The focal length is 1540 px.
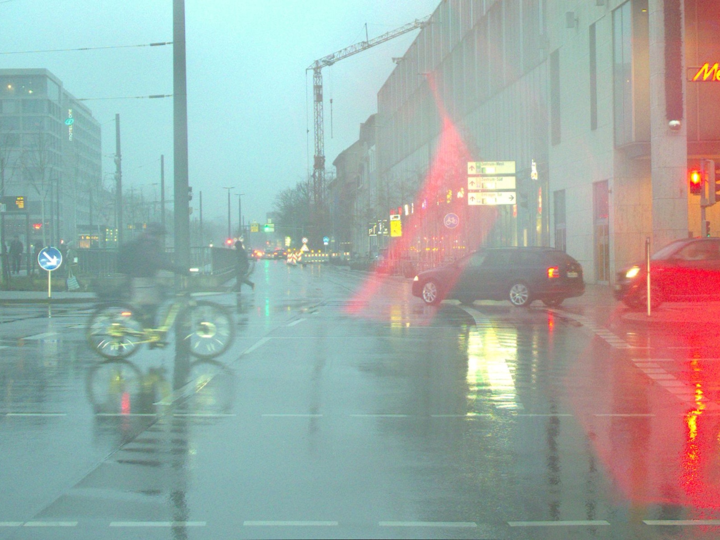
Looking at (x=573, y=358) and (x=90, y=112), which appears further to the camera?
(x=573, y=358)

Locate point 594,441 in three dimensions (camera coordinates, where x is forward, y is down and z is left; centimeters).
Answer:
(5605, 620, -851)

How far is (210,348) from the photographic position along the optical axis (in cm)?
1879

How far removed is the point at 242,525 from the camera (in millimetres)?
8134

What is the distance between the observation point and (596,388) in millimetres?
56271

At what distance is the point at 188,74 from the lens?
4572 centimetres

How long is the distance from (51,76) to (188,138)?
7.20 m

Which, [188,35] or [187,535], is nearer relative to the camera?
[187,535]

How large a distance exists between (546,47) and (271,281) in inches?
600

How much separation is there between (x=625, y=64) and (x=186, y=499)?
144ft

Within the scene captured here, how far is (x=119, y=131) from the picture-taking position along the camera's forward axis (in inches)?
1559

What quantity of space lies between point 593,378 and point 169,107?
2279 centimetres

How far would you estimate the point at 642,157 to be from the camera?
50.9m

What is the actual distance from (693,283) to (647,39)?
56.9 feet

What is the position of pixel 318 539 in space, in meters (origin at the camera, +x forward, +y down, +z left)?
(7.80, 1.35, 0.21)

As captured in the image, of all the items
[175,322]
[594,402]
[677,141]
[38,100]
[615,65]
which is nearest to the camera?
[175,322]

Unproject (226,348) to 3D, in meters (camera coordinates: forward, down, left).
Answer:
(18.79, 0.94, 1.63)

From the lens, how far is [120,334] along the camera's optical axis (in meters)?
18.7

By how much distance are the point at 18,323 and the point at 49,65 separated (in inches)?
257

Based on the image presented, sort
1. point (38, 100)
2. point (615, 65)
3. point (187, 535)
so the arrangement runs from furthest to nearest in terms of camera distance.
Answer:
point (615, 65) > point (38, 100) > point (187, 535)

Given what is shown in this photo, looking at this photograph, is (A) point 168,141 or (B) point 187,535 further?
(A) point 168,141

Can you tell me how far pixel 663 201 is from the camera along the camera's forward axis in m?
50.8

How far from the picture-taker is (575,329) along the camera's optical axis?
56.5 m
